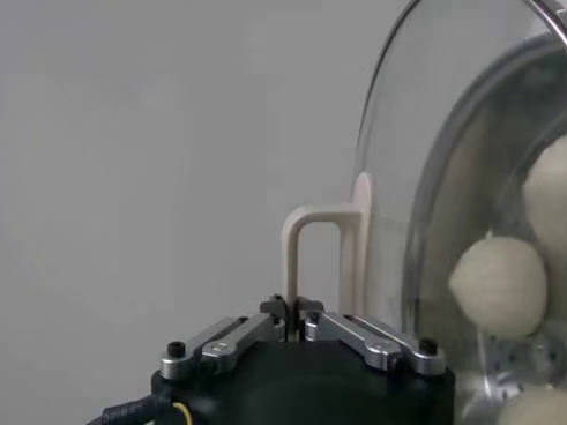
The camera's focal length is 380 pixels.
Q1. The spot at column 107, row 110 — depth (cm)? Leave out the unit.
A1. 50.8

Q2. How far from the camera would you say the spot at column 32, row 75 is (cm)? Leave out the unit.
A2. 50.0

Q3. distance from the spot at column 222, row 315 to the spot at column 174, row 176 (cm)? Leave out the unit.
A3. 20.9

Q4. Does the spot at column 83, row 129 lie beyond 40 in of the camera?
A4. no

